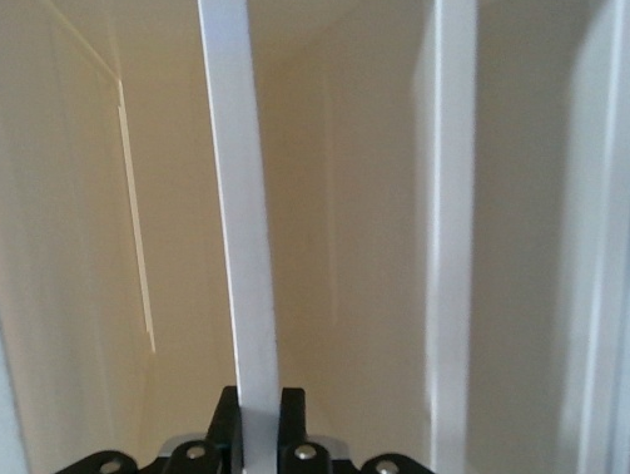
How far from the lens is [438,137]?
0.15 metres

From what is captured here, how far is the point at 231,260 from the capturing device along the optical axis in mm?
130

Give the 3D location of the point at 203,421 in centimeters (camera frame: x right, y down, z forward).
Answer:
(-8.5, 14.1, 36.3)

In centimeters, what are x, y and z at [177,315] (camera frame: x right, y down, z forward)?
(-13.1, 7.4, 45.3)

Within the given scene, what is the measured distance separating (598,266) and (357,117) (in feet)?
0.39

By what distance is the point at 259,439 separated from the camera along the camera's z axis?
0.453 ft

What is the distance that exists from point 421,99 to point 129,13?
0.14 metres

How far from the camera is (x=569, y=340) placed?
0.20 meters

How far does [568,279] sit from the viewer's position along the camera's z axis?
199mm

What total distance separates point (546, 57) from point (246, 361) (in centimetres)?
16.8

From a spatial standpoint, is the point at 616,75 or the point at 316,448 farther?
the point at 616,75

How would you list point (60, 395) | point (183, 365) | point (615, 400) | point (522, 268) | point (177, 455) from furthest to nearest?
point (183, 365), point (522, 268), point (615, 400), point (60, 395), point (177, 455)

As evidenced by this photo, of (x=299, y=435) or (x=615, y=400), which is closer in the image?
(x=299, y=435)

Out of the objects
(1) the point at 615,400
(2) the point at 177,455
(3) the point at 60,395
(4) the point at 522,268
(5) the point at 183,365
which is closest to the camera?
(2) the point at 177,455

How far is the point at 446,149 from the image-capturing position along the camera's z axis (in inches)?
5.85

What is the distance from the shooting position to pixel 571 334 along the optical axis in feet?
0.65

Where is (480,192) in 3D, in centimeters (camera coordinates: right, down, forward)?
(8.5, -2.3, 25.4)

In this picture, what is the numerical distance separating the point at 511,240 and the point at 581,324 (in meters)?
0.05

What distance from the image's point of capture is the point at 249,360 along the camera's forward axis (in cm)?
13.6

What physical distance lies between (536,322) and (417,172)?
100 millimetres

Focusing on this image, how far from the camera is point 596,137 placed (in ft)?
0.59

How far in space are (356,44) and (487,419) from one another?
0.672ft

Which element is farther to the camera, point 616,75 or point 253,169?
point 616,75
